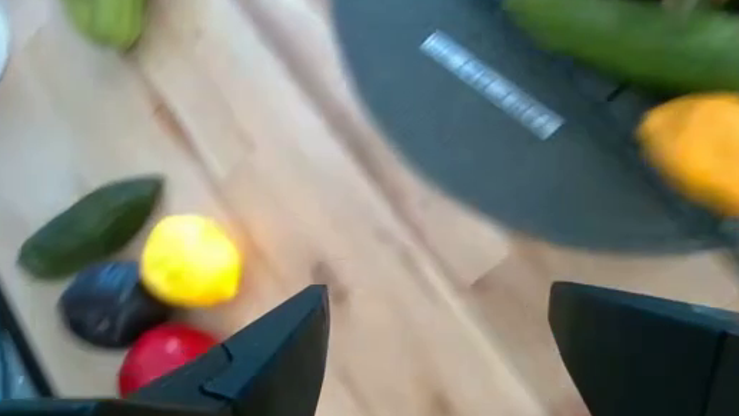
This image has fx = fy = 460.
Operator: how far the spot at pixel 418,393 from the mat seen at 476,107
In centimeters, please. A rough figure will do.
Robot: 18
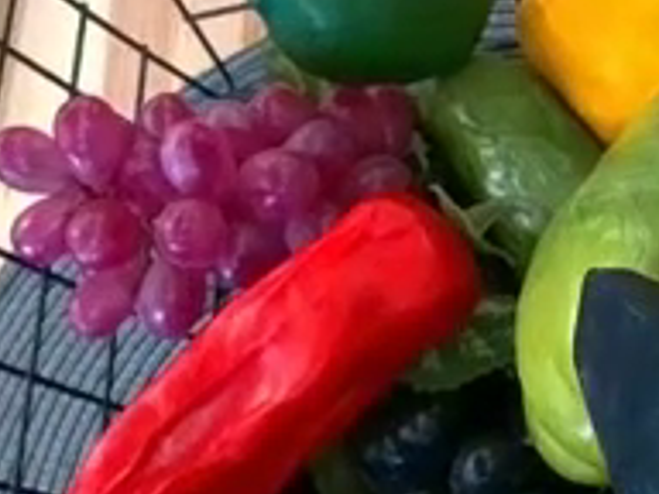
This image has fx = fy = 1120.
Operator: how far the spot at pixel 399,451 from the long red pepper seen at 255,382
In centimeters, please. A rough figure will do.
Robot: 4
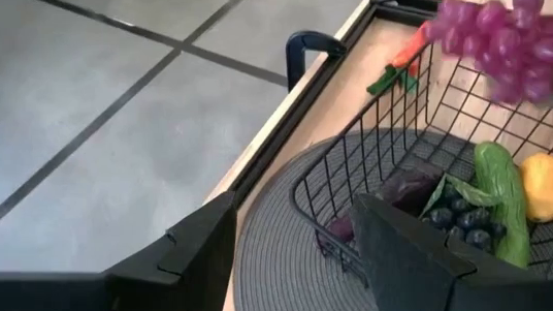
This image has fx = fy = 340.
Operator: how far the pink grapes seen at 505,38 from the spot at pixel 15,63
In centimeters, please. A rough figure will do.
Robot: 264
